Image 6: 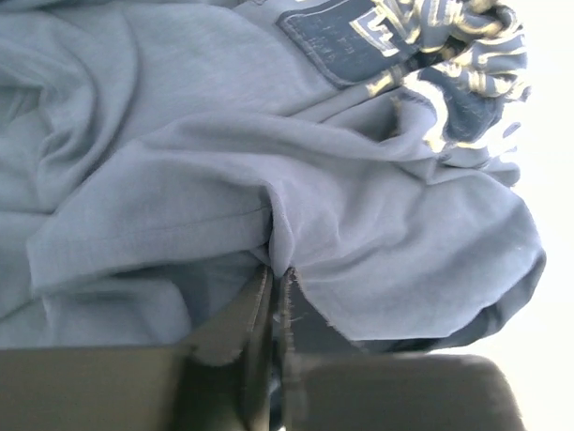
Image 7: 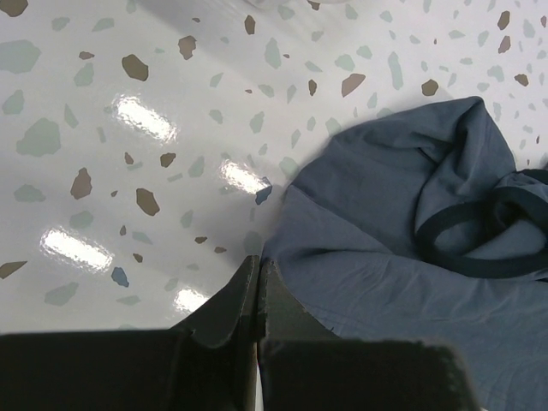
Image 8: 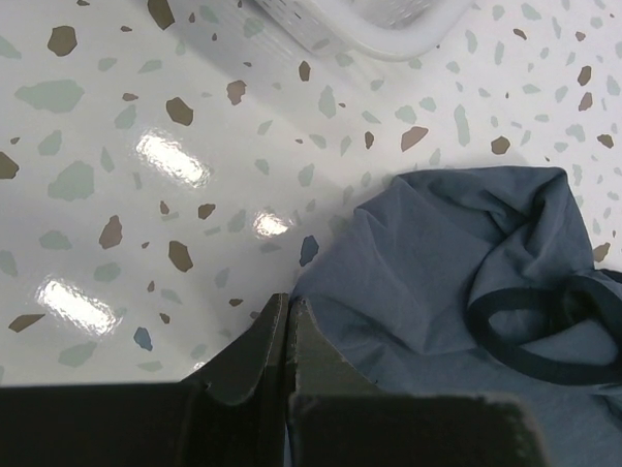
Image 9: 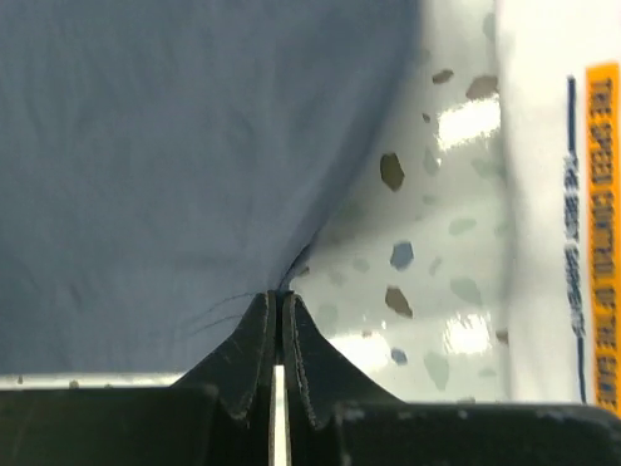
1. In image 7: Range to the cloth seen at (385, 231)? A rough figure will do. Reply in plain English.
Roughly 12 in from the viewpoint.
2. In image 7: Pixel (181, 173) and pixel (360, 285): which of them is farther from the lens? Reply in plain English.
That's pixel (360, 285).
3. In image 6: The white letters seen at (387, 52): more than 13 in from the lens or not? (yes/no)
No
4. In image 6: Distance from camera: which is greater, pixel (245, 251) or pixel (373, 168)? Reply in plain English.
Pixel (373, 168), it's more distant.
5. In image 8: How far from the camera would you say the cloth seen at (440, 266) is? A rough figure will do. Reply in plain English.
12 in, roughly.
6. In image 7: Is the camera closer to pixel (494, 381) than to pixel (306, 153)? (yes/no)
No
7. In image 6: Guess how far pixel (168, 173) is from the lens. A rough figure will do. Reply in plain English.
5 in, roughly.
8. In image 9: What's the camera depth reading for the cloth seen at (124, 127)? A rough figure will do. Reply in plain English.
The cloth seen at (124, 127) sits about 13 in away.
